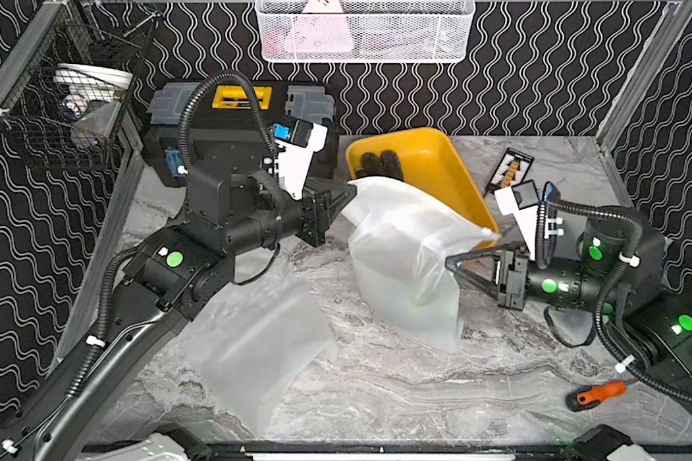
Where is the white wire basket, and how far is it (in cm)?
(303, 19), 90.5 cm
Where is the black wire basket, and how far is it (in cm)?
(70, 94), 88.3 cm
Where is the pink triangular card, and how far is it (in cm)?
(321, 27), 88.0 cm
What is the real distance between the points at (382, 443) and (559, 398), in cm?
31.5
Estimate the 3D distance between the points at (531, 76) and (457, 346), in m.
0.64
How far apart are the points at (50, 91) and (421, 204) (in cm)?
73.3
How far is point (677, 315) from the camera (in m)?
0.48
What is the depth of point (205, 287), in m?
0.47
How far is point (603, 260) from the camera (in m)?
0.50
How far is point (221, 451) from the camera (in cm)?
80.0
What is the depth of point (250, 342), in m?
0.90
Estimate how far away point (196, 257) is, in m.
0.48
